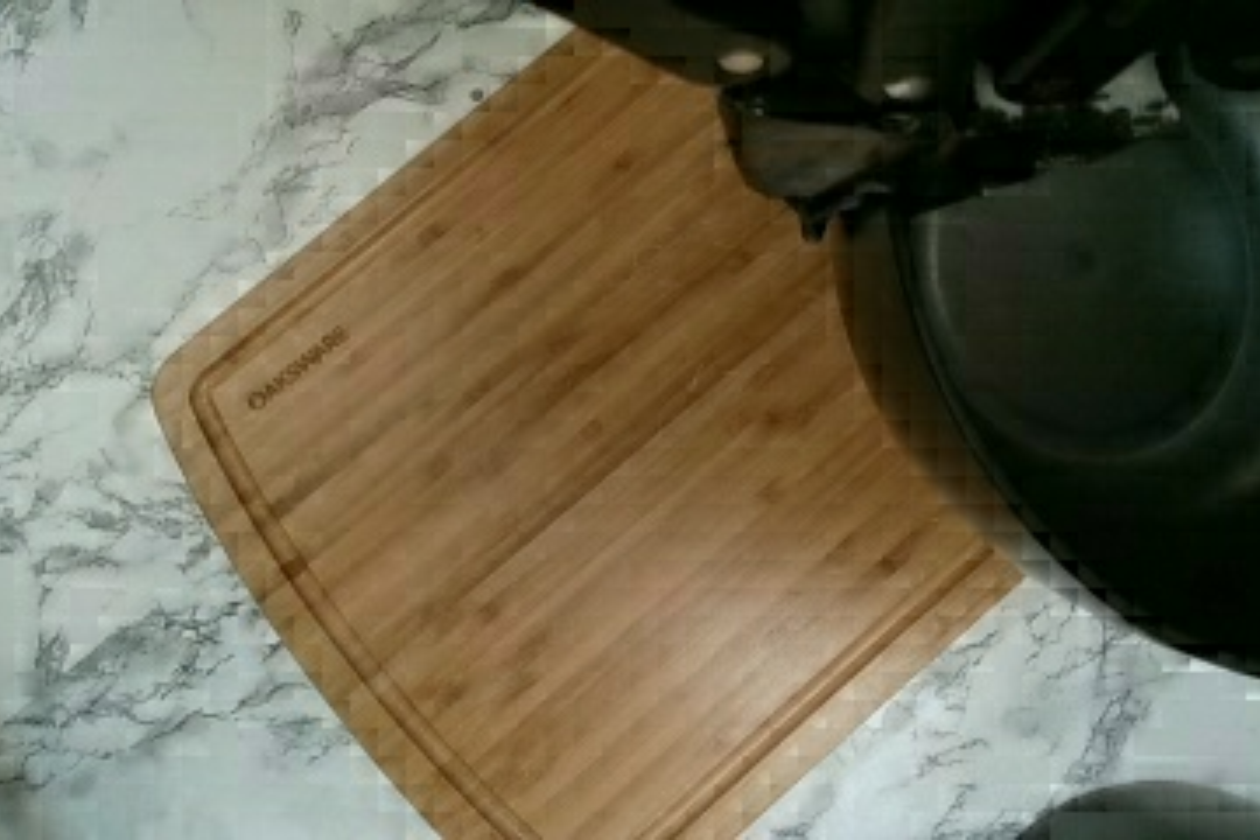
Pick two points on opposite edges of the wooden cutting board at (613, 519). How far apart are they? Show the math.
Physical span: about 29.6 cm
Opposite edges: (361, 204), (809, 764)
Span in pixels = sqrt((809 - 361)^2 + (764 - 204)^2) = 717 px
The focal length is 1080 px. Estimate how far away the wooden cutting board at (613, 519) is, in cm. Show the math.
Distance from the camera = focal length * physical span / span in pixels = 1080 * 29.6 / 717 = 44.6 cm
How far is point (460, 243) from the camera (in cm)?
45.7
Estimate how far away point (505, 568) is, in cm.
43.2
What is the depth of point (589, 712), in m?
0.419
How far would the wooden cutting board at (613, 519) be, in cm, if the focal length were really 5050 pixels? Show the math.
Distance from the camera = focal length * physical span / span in pixels = 5050 * 29.6 / 717 = 208.5 cm
